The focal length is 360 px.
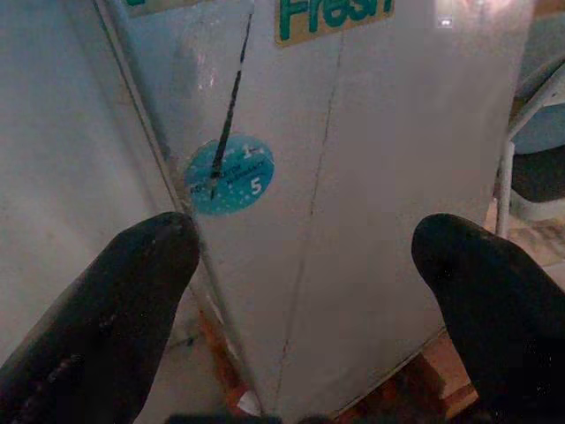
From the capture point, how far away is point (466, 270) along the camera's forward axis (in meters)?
0.08

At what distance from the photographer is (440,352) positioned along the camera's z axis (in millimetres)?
700

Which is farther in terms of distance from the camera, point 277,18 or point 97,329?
point 277,18

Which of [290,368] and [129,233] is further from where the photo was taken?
[290,368]

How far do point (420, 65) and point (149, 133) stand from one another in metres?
0.24

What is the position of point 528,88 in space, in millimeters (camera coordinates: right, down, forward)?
(416, -210, 609)

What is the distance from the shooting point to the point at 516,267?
71 mm

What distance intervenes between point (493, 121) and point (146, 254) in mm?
483

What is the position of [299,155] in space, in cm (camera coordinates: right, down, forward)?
(1.2, -4.4, 28.3)

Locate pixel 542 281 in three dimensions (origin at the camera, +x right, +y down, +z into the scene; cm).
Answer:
(4.9, 1.3, 6.7)

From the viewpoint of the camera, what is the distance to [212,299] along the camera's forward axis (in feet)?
1.05

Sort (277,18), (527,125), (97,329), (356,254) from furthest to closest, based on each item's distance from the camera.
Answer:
(527,125) → (356,254) → (277,18) → (97,329)

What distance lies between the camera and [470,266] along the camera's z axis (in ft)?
0.26

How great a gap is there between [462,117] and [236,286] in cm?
30.3

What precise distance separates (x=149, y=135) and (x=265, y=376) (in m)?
0.31

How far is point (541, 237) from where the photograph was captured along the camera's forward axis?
1135 millimetres

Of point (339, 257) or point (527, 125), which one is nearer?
point (339, 257)

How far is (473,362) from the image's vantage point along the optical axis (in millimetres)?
77

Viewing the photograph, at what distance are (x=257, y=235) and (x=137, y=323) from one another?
23.0 centimetres

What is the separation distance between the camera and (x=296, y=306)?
0.38 metres

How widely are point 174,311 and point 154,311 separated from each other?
0.044 ft

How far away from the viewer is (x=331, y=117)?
0.28 metres

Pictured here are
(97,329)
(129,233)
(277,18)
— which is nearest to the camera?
(97,329)
